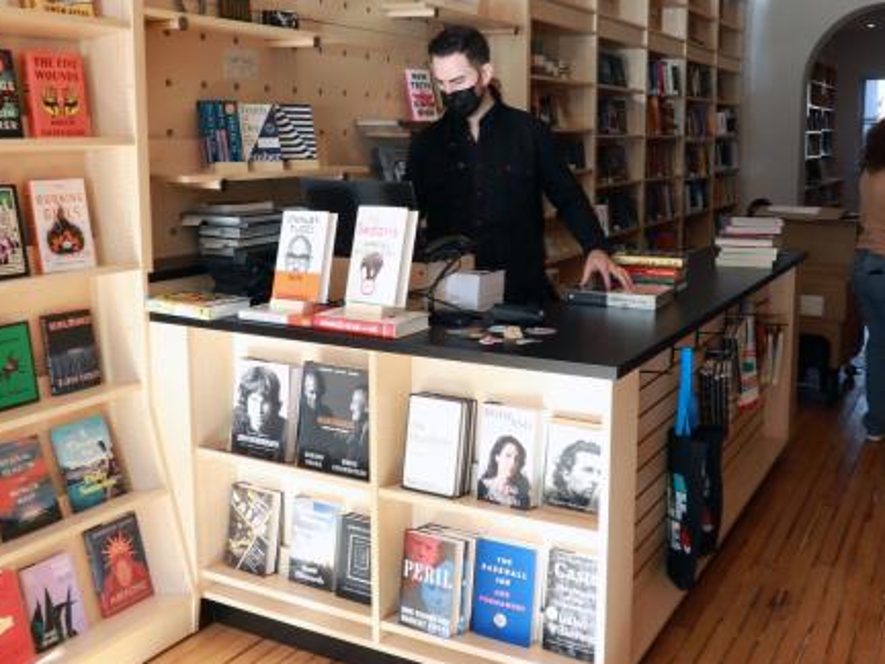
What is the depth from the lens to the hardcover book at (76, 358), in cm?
301.6
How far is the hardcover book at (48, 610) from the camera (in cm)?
295.5
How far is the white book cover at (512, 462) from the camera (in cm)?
285.0
